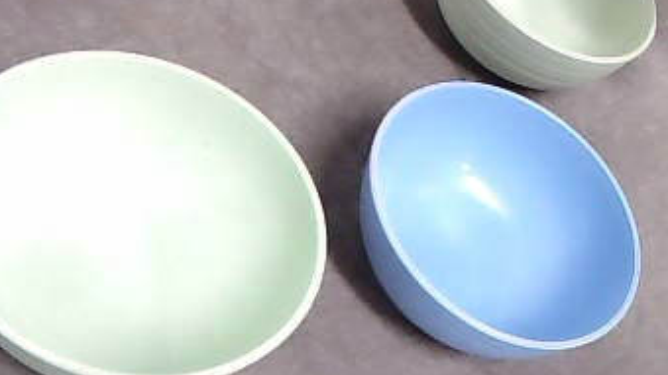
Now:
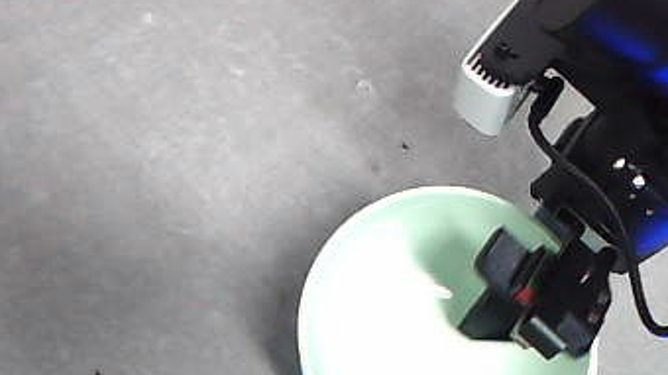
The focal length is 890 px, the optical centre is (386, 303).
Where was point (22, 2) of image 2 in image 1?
out of view
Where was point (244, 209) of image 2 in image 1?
[332, 67]
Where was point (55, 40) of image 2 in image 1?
out of view
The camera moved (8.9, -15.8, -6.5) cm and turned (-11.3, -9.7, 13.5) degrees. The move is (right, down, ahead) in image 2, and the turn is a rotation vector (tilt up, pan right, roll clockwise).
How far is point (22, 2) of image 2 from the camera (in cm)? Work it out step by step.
Same point in image 1: out of view, so can't triangulate
Depth by eye ≈ 52.3 cm
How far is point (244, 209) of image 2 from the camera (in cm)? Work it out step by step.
Same point in image 1: (332, 67)
Lens distortion: small
Corrected for the turn = (332, 67) rotated by (11.3, 9.7, -13.5) degrees = (404, -129)
Shift in y = -129 - 209 = -338 px
Pixels from centre = -129 - 303 = -432 px
Depth = (focal length · move down - pixels from centre · move ahead) / shift = (890 · (-15.8) - (-432) · (-6.5)) / (-338) = (-14062 - 2808) / (-338) = -16870 / (-338) = 49.9 cm
